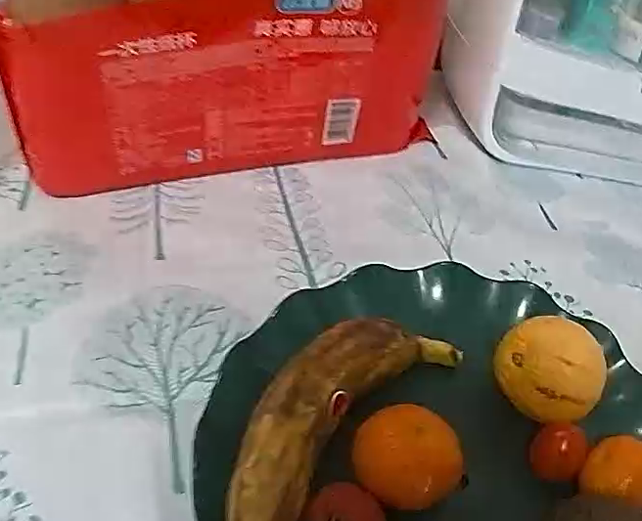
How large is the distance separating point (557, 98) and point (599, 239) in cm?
10.8

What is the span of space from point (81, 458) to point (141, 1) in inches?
9.57

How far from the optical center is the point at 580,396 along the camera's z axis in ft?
0.833

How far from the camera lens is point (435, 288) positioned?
12.76 inches

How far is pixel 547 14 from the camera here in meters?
0.377

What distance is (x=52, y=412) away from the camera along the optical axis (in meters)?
0.274

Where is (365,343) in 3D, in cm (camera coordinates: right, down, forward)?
(2.0, 3.8, 27.1)

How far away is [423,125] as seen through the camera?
19.34 inches

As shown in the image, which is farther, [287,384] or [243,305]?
[243,305]

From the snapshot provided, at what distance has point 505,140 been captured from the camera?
458mm

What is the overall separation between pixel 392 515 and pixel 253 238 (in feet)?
0.642

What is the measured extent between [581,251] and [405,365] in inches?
7.38

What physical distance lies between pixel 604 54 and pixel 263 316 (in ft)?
1.009

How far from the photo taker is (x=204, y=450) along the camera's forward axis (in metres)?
0.237

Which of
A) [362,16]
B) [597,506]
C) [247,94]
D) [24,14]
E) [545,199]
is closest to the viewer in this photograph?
[597,506]

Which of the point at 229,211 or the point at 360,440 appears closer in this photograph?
the point at 360,440

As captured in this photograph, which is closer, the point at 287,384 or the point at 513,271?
the point at 287,384

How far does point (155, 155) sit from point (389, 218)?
0.160 meters

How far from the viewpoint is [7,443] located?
26.0cm

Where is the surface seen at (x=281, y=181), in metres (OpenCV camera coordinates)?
(-0.027, -0.057, 0.422)

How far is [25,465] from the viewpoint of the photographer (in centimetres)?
25.1

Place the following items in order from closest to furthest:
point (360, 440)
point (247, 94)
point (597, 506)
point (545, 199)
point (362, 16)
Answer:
point (597, 506), point (360, 440), point (362, 16), point (247, 94), point (545, 199)

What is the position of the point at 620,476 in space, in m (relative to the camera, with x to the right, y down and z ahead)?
(0.134, 0.088, 0.230)
